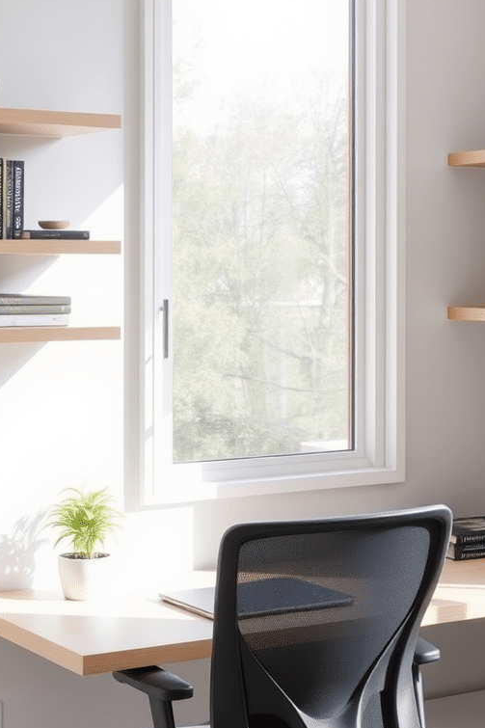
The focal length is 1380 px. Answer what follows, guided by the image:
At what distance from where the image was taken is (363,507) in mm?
3567

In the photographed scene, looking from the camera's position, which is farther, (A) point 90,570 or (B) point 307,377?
(B) point 307,377

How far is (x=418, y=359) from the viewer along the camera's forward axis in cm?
363

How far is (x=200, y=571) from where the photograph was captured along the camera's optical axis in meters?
3.32

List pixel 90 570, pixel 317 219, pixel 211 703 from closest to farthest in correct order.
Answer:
pixel 211 703 < pixel 90 570 < pixel 317 219

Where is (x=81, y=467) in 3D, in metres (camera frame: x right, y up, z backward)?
(-0.37, -0.23, -3.18)

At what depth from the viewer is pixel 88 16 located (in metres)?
3.12

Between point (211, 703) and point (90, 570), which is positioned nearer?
point (211, 703)

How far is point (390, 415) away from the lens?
11.8ft

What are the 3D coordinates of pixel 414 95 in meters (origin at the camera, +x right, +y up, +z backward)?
(0.45, 0.70, -3.59)

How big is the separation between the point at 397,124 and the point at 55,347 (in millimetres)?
1095

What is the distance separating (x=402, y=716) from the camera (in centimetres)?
258

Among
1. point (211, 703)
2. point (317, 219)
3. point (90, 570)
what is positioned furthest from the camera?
point (317, 219)

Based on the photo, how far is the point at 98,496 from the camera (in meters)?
3.15

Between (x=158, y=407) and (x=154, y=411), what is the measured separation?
0.05 feet

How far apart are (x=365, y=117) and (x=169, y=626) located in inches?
58.1

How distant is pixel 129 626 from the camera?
2.81 meters

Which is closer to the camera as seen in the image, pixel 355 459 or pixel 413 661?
pixel 413 661

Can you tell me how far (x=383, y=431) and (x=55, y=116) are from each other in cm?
127

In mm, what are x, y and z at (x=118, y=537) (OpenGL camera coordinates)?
(-285, -398, -3201)

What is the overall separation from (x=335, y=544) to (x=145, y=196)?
44.3 inches

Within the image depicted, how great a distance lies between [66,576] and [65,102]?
3.44 feet

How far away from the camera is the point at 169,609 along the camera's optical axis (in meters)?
2.95
